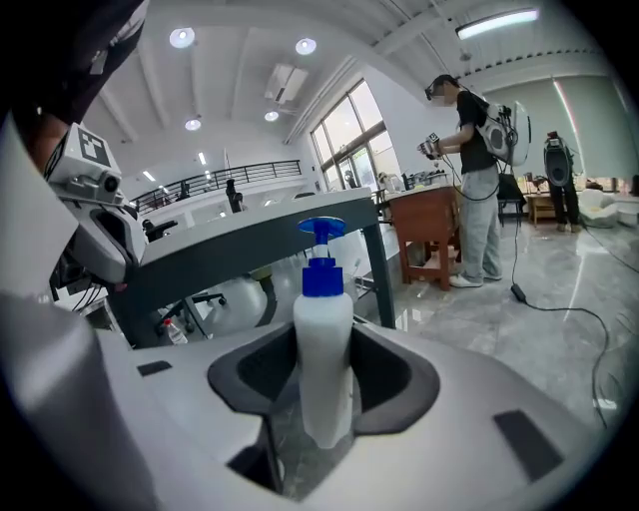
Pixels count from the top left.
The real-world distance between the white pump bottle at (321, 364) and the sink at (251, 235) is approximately 24.5 cm.
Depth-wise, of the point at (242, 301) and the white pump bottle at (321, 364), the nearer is the white pump bottle at (321, 364).
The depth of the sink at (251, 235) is 26.0 cm.
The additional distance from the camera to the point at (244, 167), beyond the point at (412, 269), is 424.5 cm.
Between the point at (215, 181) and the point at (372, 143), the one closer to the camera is the point at (372, 143).
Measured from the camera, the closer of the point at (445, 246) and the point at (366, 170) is the point at (445, 246).
